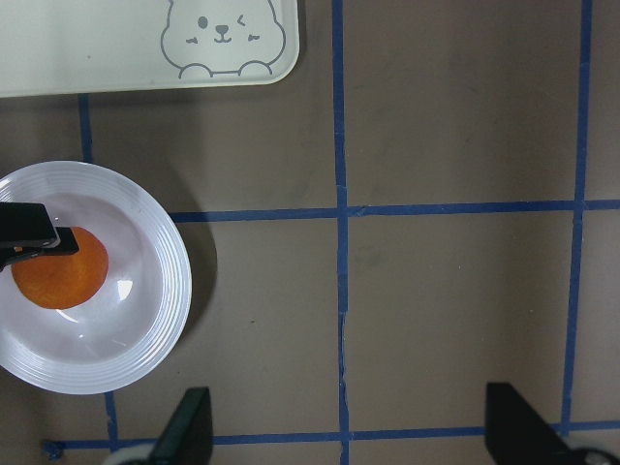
> To tow the round plate near (91, 348) closer to the centre of the photo, which side of it should the rope be tied to, left or right?
right
> If the gripper sweeps from the far right of the camera view to the far left, does it pass the orange near (59, 283) after or before passing its current position?
after
> Which way should the round plate near (91, 348) be pushed to move it toward the nearest side edge of the photo, right or left?
left
